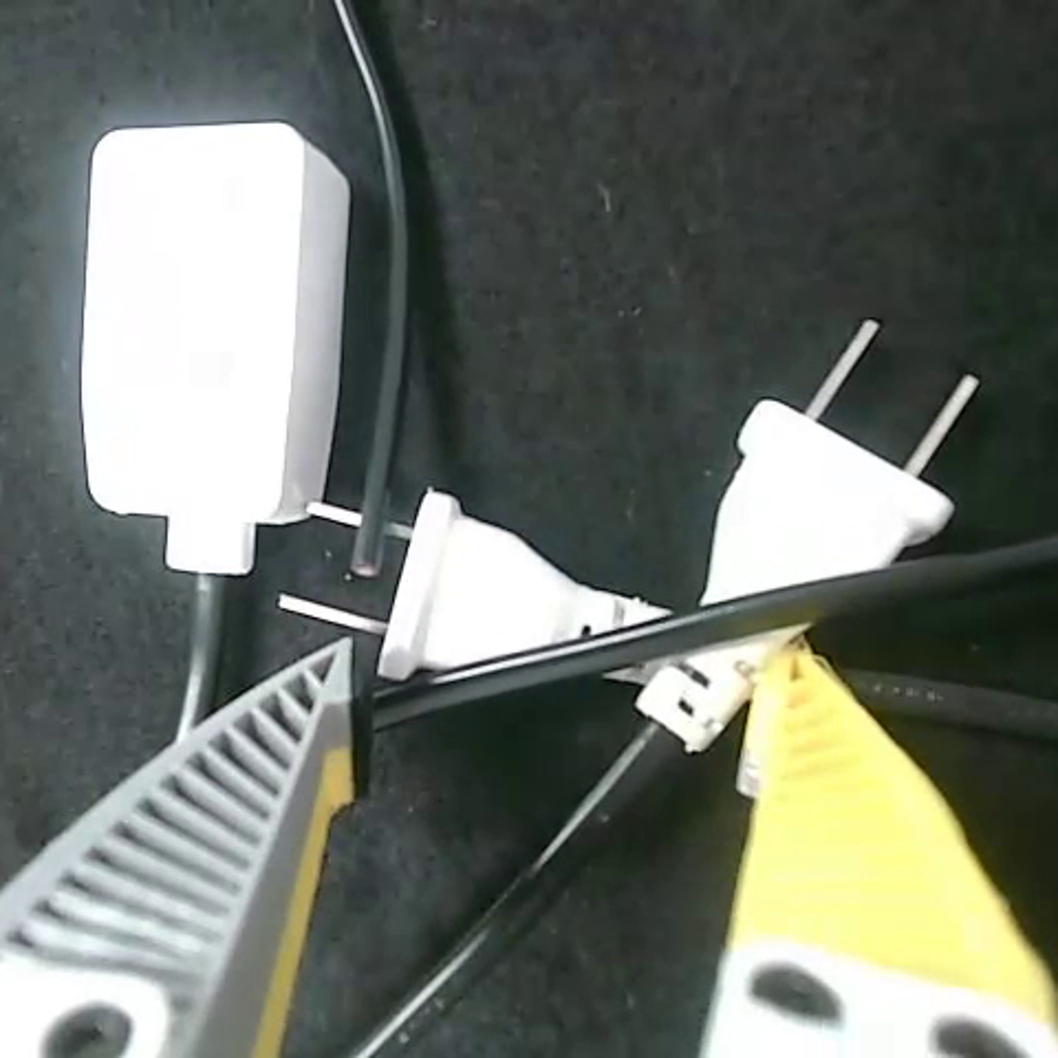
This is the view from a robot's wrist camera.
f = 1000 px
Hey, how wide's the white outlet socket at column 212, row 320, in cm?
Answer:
Around 3.4 centimetres, I'd say.
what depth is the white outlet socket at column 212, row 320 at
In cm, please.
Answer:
12.6 centimetres from the camera.
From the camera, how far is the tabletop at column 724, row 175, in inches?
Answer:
About 5.1 inches from the camera.
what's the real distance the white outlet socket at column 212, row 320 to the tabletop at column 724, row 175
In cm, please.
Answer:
6.8 centimetres or so.
